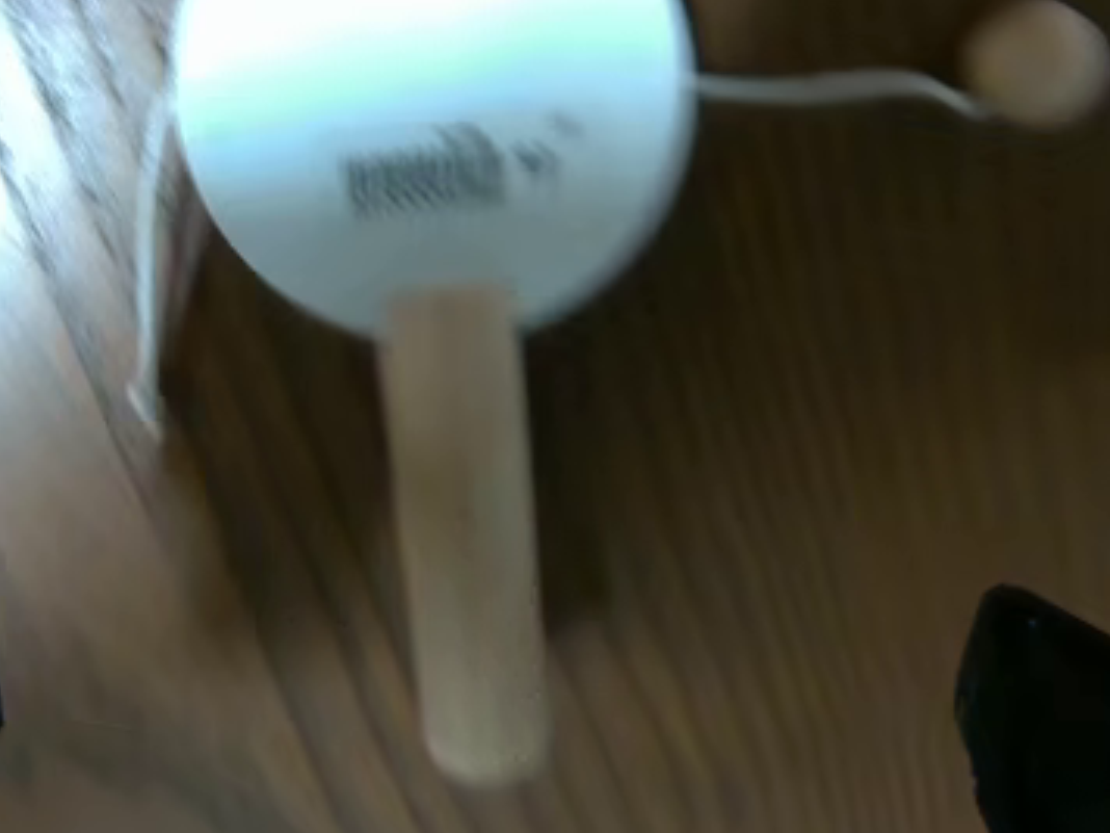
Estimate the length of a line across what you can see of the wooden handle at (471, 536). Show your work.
Actual size ≈ 1.5 cm
Endpoints: (401, 543), (534, 530)
Size in pixels = √((534 - 401)² + (543 - 530)²) = 134 px
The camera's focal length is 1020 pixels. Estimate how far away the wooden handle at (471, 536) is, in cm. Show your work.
Depth = focal length × actual size / size in pixels = 1020 × 1.5 / 134 = 11.4 cm
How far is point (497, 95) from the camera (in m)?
0.10
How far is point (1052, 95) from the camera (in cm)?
10.8
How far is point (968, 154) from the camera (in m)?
0.12
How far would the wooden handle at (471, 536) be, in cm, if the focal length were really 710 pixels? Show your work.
Depth = focal length × actual size / size in pixels = 710 × 1.5 / 134 = 7.9 cm
